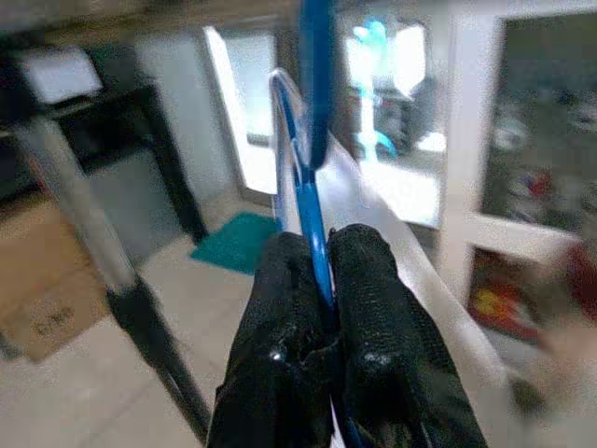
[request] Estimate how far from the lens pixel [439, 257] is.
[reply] Approx. 0.72 meters
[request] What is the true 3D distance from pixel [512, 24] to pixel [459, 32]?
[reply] Approx. 0.06 meters
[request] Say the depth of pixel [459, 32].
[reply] Approx. 0.51 meters
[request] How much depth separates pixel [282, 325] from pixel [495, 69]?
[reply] Approx. 0.45 meters
